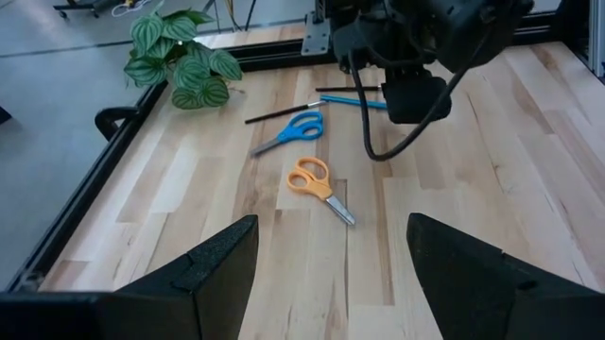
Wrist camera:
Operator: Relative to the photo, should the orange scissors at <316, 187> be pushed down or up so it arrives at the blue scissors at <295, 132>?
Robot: Up
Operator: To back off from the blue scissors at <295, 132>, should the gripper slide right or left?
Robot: Right
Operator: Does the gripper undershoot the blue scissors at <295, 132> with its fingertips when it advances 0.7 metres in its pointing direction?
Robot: No
